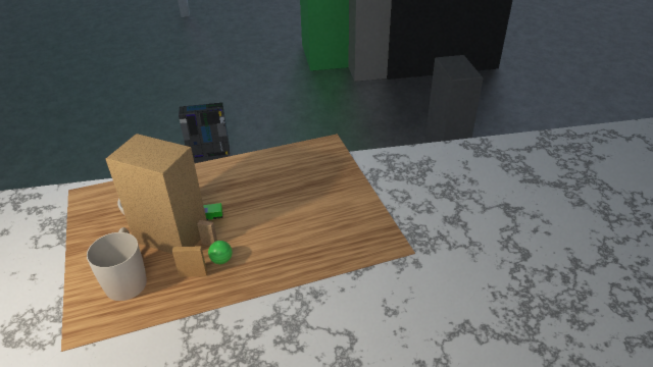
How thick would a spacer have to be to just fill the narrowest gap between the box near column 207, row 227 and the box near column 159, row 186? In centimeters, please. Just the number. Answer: 0.8
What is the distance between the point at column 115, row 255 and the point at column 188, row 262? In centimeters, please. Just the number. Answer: 13.1
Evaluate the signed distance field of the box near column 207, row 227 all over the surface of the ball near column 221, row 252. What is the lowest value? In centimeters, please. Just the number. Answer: 1.8
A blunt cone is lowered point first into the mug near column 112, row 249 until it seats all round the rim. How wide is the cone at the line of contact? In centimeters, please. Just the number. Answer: 7.8
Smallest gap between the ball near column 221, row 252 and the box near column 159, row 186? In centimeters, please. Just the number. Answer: 4.5
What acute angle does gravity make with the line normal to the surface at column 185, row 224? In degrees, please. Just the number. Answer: 90
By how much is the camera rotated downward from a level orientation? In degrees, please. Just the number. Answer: 39
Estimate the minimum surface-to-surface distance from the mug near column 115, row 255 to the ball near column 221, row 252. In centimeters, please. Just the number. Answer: 11.0
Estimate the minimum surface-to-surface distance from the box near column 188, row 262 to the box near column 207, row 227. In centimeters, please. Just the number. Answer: 6.3
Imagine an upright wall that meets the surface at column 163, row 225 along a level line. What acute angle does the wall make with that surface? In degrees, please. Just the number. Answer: 0
